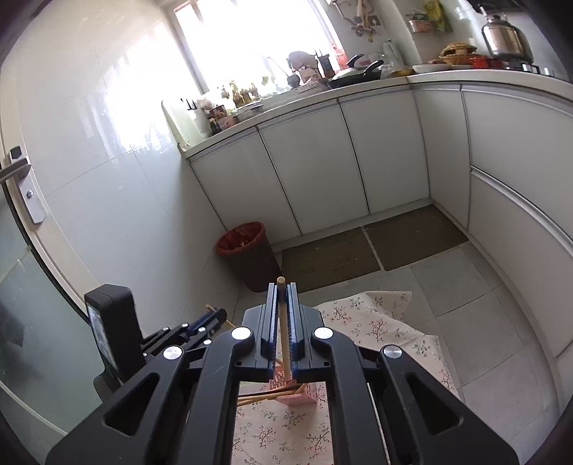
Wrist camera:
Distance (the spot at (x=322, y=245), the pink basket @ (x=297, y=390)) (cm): 97
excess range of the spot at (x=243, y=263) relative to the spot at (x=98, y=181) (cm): 52
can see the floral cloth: 1
